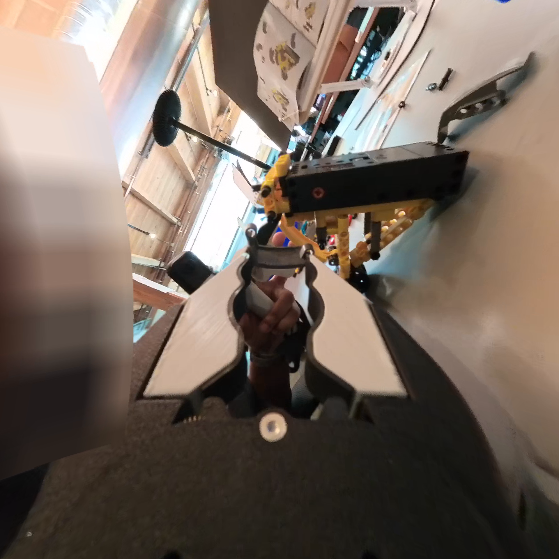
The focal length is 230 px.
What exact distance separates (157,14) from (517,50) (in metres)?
3.812

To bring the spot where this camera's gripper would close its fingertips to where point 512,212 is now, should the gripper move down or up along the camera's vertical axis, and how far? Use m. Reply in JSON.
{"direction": "up", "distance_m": 0.017}

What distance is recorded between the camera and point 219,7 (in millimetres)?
494

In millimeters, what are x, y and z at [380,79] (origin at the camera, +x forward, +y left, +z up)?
(476, -206, 407)

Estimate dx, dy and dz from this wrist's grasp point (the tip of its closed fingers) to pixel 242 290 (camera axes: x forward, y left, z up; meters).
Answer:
(-0.048, 0.016, -0.019)

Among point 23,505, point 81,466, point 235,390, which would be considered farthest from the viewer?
point 23,505

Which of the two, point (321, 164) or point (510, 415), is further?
point (321, 164)

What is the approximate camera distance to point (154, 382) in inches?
2.58

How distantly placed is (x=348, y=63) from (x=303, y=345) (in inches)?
88.29

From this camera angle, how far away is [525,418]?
7.9 centimetres

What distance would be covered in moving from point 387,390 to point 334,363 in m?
0.015

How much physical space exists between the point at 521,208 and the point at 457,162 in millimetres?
45

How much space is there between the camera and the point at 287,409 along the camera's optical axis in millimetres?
379

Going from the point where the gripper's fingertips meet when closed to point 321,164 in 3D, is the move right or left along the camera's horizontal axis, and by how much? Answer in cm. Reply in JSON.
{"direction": "right", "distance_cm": 2.9}

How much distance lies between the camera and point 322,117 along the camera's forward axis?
8.040 feet

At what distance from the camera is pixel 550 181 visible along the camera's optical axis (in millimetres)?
101

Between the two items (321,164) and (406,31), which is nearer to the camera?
(321,164)

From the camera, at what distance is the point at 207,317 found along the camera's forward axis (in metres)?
0.087

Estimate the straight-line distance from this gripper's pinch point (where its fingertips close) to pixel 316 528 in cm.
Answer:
12.7

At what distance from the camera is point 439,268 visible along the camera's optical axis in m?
0.141

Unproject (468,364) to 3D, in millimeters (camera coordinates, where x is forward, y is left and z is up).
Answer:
(104, -84, -38)

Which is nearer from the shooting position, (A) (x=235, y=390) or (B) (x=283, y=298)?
(A) (x=235, y=390)

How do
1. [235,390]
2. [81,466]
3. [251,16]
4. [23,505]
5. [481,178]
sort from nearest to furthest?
[81,466], [235,390], [481,178], [23,505], [251,16]

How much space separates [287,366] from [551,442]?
29.9cm

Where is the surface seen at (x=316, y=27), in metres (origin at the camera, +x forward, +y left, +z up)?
(0.390, -0.062, 0.419)

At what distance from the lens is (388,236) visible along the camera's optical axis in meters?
0.183

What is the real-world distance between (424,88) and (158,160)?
5704 millimetres
